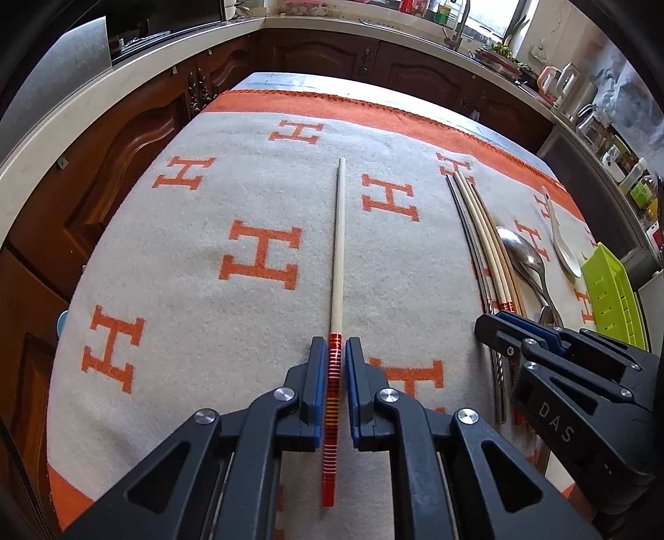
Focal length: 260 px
Q: Tell me: the surface at <450, 389> or the cloth at <257, 200>, which is nearer the camera?
A: The surface at <450, 389> is closest.
Q: What's the camera depth reading for the surface at <332, 307>? Report lengths in cm.
A: About 14.0 cm from the camera.
Q: How far does the camera sit from the surface at <233, 295>? Report lengths in cm.
A: About 13.4 cm from the camera.
Q: Calculate the distance from the cloth at <257, 200> to the surface at <332, 307>. Report lengths in cm.
A: ~9.4 cm
